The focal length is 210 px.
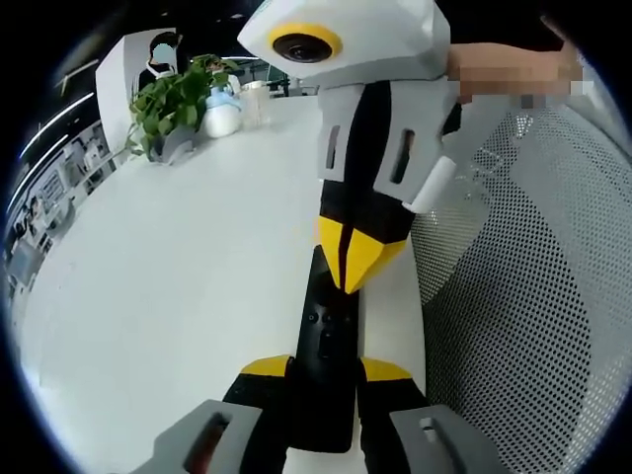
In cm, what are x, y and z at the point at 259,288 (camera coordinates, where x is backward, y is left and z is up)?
(-16.2, 5.5, -2.9)

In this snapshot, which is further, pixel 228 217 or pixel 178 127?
pixel 178 127

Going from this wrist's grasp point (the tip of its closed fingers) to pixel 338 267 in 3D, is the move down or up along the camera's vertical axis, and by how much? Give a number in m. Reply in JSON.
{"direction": "up", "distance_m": 0.042}

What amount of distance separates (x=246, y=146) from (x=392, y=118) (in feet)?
1.318

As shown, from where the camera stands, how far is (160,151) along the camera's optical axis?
0.361 metres

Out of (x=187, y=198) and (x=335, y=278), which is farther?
(x=187, y=198)

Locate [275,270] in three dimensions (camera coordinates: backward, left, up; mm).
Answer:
(-175, 44, -15)

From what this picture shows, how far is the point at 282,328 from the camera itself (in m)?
0.140

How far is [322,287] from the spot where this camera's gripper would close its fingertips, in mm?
34

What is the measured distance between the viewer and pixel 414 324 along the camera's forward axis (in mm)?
137

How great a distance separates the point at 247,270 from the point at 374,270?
113 mm

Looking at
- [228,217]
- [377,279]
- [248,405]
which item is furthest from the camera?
[228,217]

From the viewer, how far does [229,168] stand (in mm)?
313

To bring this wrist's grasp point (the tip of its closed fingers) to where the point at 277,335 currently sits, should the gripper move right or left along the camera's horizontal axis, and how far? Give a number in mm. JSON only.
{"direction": "left", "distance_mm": 32}

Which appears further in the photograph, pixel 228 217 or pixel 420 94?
pixel 228 217

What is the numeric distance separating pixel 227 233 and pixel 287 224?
67mm

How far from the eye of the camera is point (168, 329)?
5.15 inches

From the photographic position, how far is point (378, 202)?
100 millimetres

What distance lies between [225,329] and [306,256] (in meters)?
0.093

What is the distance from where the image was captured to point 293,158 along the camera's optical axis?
1.070 feet

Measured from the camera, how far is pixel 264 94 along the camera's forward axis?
410 mm

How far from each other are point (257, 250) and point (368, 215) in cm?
12.2

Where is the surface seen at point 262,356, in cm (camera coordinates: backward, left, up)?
(-12.5, 4.4, -7.1)

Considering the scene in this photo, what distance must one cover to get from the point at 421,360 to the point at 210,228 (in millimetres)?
239

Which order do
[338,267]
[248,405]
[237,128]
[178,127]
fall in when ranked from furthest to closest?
[237,128] > [178,127] > [338,267] > [248,405]

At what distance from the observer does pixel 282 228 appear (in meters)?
0.208

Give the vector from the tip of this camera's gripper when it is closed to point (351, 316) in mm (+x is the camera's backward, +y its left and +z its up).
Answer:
(-10, -19, 8)
